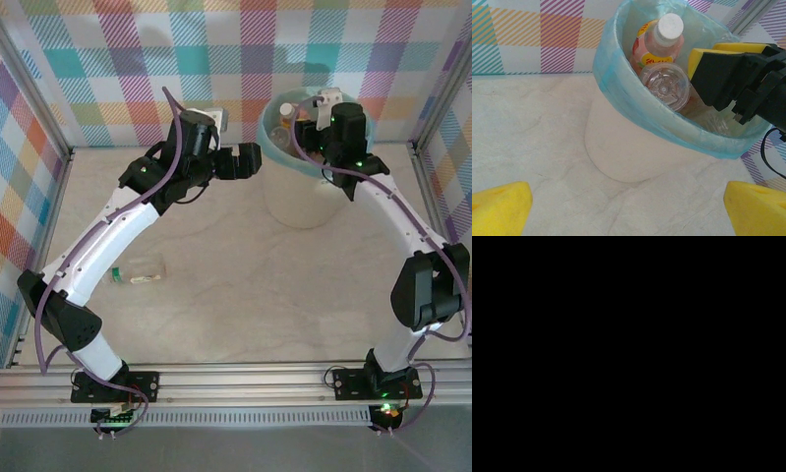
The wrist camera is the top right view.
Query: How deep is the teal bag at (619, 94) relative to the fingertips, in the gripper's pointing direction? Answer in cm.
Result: Roughly 13.8 centimetres ahead of the tips.
